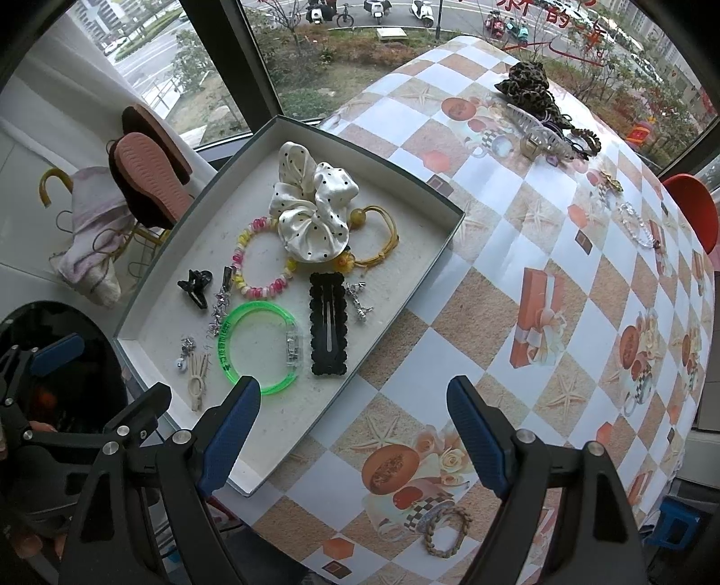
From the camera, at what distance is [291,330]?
21.4cm

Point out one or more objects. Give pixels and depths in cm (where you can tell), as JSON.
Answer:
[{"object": "black snap clip", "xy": [328, 328], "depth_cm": 22.0}, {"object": "green bangle", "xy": [256, 342]}, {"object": "leopard scrunchie", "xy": [531, 85]}, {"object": "pink-yellow bead bracelet", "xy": [261, 261]}, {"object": "wooden bead bracelet", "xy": [445, 531]}, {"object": "crystal bracelet", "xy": [639, 225]}]

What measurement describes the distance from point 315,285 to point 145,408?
154 millimetres

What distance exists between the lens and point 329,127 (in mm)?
261

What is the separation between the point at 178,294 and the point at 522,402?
34.4cm

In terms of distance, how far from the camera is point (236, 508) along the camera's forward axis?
0.20m

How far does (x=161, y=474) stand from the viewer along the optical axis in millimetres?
53

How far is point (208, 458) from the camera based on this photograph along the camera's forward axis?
6.6cm

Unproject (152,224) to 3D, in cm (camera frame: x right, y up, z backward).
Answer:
(-39.4, 16.3, -42.4)

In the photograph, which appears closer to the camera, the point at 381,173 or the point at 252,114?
the point at 381,173

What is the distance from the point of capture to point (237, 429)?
8.8 cm

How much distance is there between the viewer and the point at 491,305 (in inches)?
8.67

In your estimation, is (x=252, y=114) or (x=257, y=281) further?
(x=252, y=114)

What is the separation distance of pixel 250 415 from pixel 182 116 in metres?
2.35

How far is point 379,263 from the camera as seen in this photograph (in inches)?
9.01

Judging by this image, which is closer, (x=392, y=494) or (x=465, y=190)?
(x=392, y=494)

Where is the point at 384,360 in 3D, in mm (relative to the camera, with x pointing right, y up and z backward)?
(25, -43, -220)

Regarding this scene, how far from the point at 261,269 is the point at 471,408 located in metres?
0.20
